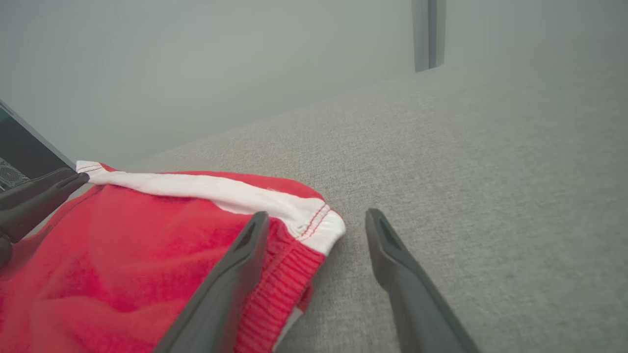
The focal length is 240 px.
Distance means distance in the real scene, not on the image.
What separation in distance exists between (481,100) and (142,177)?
0.27 meters

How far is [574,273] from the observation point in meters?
0.09

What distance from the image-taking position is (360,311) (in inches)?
3.95

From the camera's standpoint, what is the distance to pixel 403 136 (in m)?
0.18

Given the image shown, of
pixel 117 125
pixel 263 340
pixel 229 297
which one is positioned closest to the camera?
pixel 229 297

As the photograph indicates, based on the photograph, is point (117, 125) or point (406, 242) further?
point (117, 125)

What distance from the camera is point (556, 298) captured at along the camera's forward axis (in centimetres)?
8.4

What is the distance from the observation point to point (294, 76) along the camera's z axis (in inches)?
20.25

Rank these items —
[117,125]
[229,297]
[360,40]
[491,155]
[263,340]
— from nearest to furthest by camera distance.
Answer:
[229,297], [263,340], [491,155], [360,40], [117,125]

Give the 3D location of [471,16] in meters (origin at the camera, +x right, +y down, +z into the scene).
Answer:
(0.302, -0.302, 0.449)

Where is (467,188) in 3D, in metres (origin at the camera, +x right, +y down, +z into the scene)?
(0.083, 0.007, 0.129)

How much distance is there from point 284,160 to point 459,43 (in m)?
0.49

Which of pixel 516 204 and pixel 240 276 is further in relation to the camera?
pixel 516 204

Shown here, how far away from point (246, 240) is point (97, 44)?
0.61 metres

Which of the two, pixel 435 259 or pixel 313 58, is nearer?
pixel 435 259

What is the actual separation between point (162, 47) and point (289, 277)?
0.55 meters

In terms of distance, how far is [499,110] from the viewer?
0.563 feet

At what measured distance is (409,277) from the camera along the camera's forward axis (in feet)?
0.24

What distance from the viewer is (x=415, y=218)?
0.408 ft

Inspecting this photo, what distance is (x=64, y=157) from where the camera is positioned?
0.63 metres

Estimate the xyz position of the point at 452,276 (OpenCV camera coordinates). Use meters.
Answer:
(0.058, 0.042, 0.100)

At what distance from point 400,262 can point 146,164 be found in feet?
1.10

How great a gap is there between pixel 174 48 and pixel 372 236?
0.55 m
